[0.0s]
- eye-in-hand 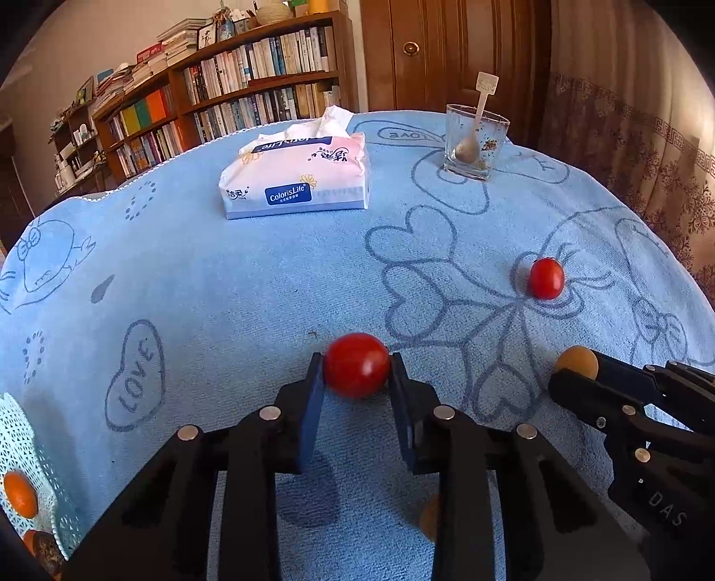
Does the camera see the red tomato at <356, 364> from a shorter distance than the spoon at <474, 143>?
Yes.
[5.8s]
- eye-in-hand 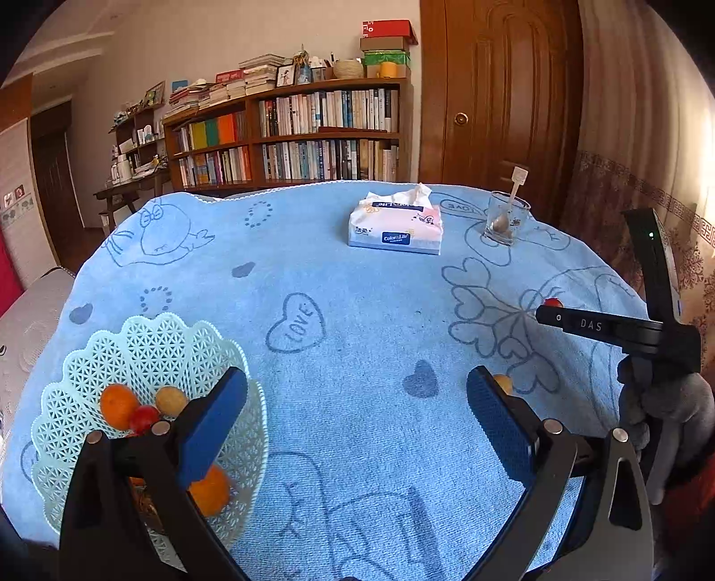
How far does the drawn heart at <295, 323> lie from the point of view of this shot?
26.6 centimeters.
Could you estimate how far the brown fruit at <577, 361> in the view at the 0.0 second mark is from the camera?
10.0 centimeters.
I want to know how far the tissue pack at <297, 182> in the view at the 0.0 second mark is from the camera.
20.1 centimeters.
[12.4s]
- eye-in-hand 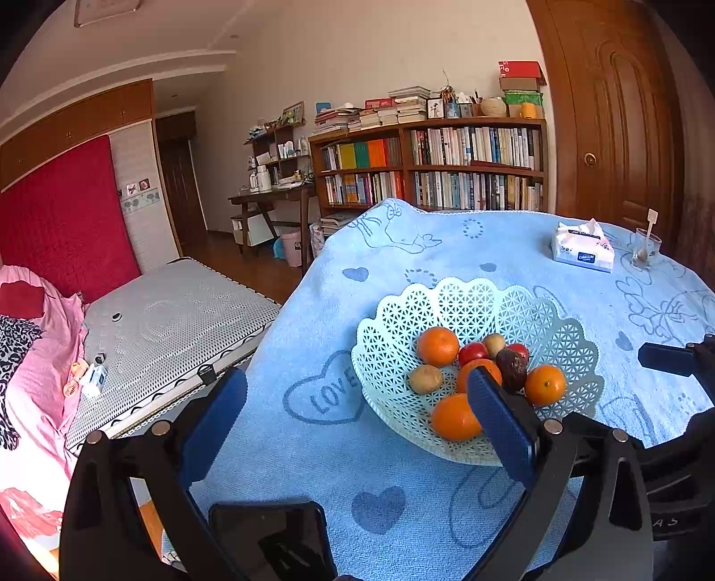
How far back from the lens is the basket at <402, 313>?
27.7 centimeters.
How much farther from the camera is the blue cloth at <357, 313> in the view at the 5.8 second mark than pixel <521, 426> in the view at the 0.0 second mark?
21.3 centimeters.
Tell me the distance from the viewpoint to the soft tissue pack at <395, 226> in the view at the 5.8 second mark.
35.4 centimeters.
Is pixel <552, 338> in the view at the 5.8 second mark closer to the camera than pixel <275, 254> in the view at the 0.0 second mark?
No.
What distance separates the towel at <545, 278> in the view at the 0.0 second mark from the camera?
14.5 centimeters.
